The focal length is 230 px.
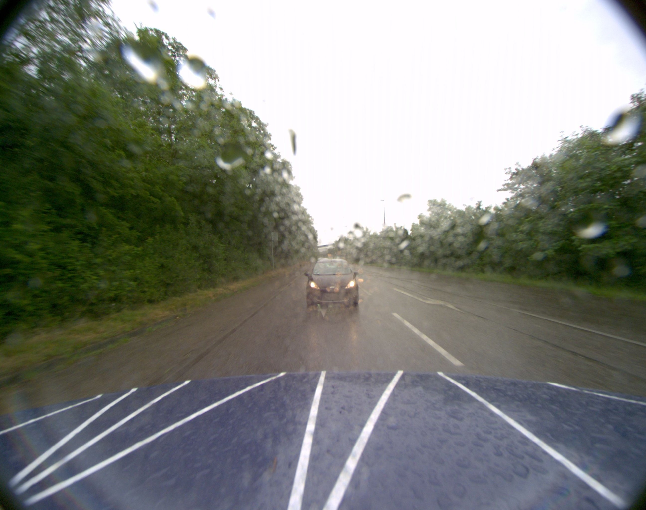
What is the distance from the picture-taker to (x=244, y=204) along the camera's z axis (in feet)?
51.2

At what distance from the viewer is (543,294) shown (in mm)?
8761

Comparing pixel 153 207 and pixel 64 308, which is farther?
pixel 153 207

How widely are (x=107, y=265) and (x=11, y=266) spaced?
2148 mm

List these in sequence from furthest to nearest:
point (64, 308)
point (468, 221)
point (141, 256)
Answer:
point (468, 221), point (141, 256), point (64, 308)

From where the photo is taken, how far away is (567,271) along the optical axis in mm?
10898

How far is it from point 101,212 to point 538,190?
62.7 ft

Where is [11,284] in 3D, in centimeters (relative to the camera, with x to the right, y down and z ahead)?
(-540, 46, 392)

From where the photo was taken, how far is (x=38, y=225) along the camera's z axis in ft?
16.1

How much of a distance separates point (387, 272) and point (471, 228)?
312 inches

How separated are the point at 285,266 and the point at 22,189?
24.3 m

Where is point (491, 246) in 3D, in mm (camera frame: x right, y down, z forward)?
(12130, -778, 16437)

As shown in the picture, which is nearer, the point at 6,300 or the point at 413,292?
the point at 6,300

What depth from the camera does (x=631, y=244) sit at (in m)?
7.29

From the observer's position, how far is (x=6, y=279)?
12.7 ft

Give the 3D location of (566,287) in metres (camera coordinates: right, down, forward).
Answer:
(10.60, 1.32, 9.94)

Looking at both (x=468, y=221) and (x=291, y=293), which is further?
(x=468, y=221)

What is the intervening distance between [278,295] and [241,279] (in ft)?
16.5

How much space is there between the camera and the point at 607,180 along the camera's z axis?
7917 mm

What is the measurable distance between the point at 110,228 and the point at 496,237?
2103cm

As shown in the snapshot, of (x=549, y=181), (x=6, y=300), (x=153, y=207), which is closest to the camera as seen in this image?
(x=6, y=300)

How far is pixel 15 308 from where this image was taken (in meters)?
4.05

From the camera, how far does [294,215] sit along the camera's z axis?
85.9 ft
